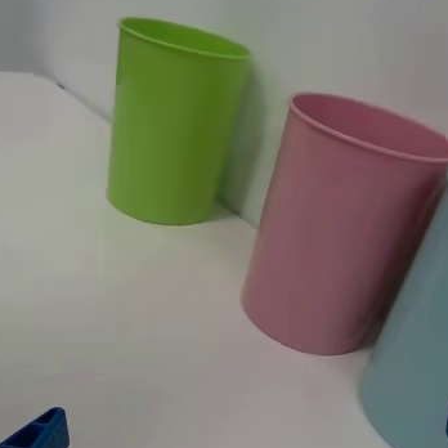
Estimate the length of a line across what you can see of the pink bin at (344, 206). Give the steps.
Physical span ≈ 26.3 cm
Edge pixels: (287, 343), (381, 109)
Span in pixels = √((381 - 287)² + (343 - 109)²) = 252 px
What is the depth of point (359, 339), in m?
0.533
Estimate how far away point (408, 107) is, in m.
0.528
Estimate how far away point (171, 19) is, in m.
0.741
